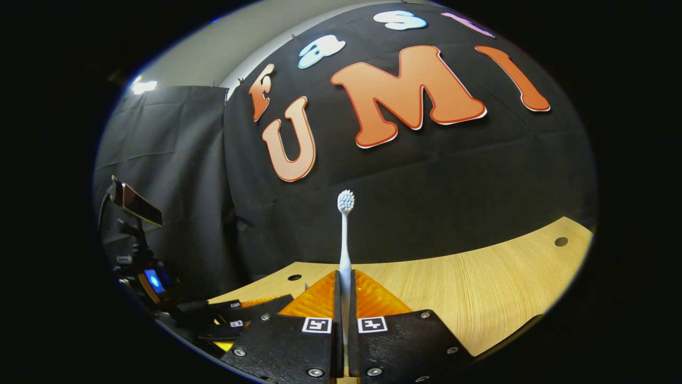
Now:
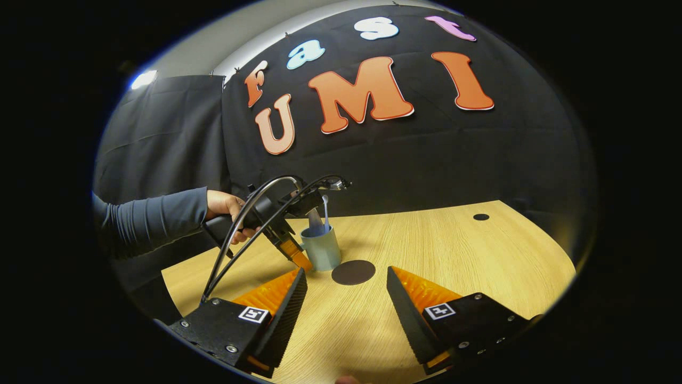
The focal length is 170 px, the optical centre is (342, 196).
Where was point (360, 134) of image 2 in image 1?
[417, 146]
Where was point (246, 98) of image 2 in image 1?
[251, 110]
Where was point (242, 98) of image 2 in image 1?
[246, 112]
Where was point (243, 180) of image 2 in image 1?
[251, 213]
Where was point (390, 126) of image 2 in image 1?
[457, 135]
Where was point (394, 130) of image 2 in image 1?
[463, 139]
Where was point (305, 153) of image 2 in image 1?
[332, 178]
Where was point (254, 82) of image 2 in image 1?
[259, 90]
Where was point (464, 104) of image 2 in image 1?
[531, 104]
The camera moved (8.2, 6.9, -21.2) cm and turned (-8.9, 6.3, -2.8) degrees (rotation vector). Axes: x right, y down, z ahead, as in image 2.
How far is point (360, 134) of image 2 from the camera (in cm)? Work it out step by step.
Match in image 1: (417, 146)
Lens distortion: too large to triangulate
Depth by eye ≈ 55.5 cm
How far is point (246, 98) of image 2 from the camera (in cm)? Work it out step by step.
Match in image 1: (251, 110)
Lens distortion: too large to triangulate
Depth by eye ≈ 72.4 cm
